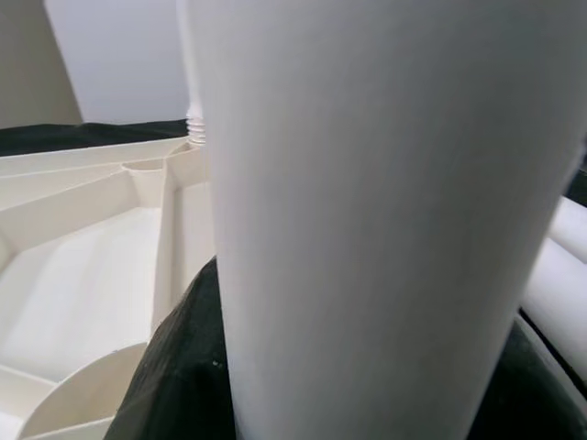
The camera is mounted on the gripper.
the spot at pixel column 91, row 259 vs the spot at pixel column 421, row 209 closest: The spot at pixel column 421, row 209.
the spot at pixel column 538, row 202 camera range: 5.5 cm.
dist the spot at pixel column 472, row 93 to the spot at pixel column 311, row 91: 1.8 cm.
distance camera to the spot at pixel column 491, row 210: 4.7 cm.
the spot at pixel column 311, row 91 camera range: 4.3 cm.
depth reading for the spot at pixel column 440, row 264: 4.9 cm.
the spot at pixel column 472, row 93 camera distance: 4.0 cm.
